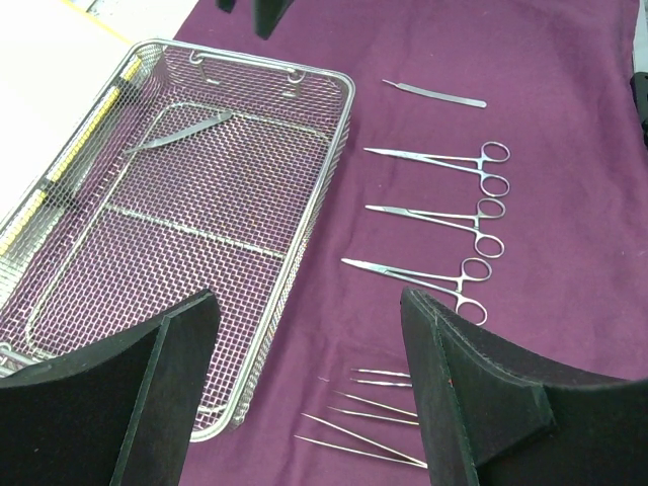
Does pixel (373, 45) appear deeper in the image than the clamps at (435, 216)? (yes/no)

yes

